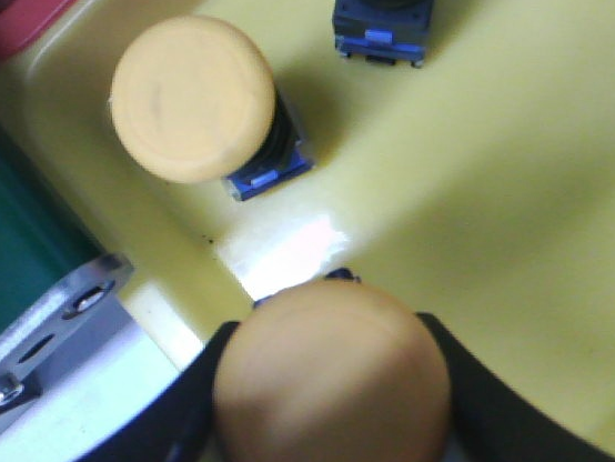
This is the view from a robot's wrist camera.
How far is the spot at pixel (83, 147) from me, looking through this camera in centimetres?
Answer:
Looking through the camera, the spot at pixel (83, 147) is about 19.1 cm away.
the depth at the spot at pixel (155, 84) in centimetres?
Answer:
Relative to the camera, the spot at pixel (155, 84) sits at a depth of 12.6 cm.
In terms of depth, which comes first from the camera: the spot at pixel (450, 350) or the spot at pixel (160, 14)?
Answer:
Depth-wise, of the spot at pixel (450, 350) and the spot at pixel (160, 14), the nearer is the spot at pixel (450, 350).
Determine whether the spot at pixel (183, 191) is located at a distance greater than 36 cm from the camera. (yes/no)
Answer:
no
